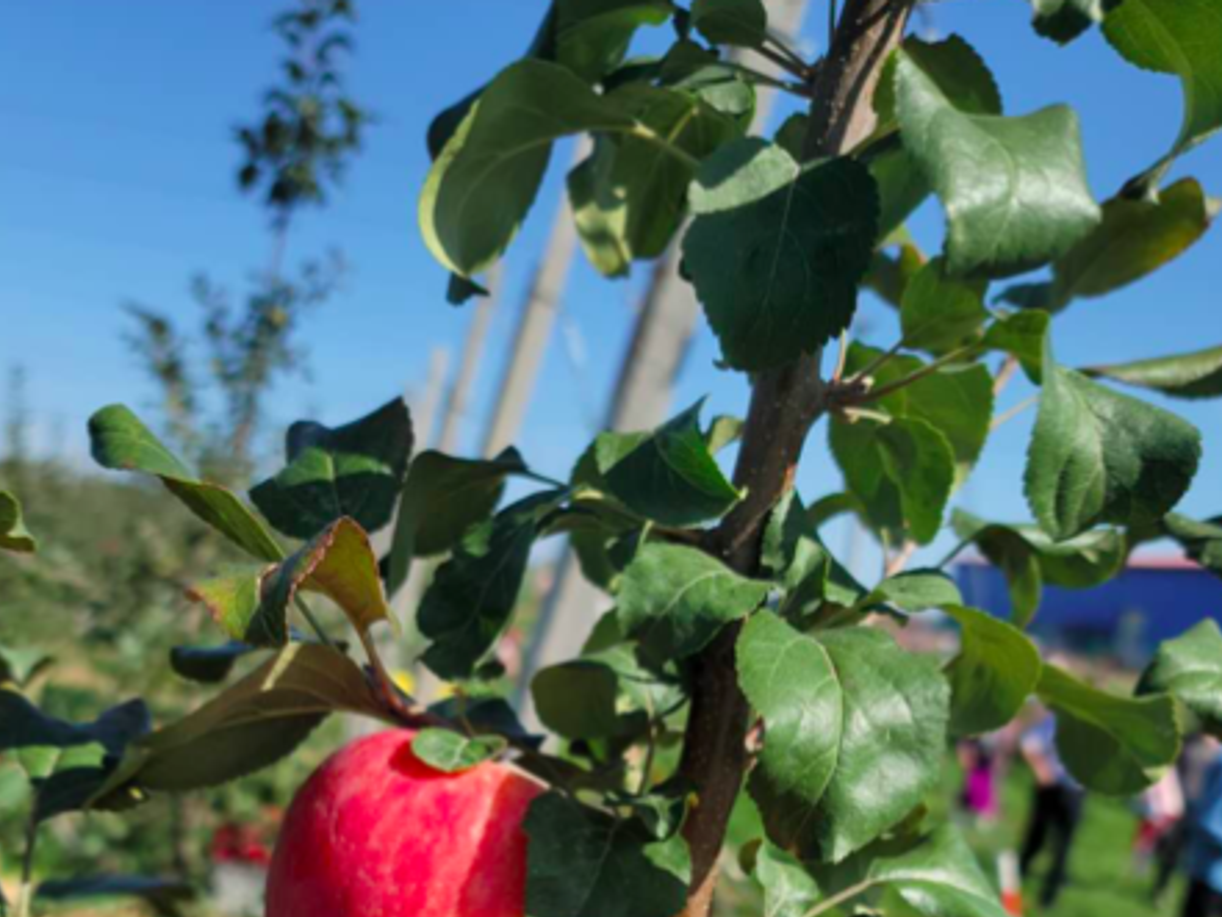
From the red apple at pixel (417, 904), how far is the green leaf at pixel (248, 724)? Tell me briefly.

My estimate is 0.061 meters.

Where along the depth axis is the green leaf at pixel (248, 724), counting from the camera? Tell me briefly.

Roughly 0.441 meters from the viewpoint.

What's the distance between pixel (647, 488) and pixel (949, 54)? Tell me briefly.

About 0.113 meters.

Tell me the distance from the camera to the red apple at pixel (417, 904). Tell me briefly.

0.411 meters.

Please report the distance between the lens and pixel (771, 189). Tell me briefly.

Roughly 0.381 meters from the viewpoint.

i need the depth for pixel (647, 488)
Tell me briefly.

I'd say 0.395 meters.

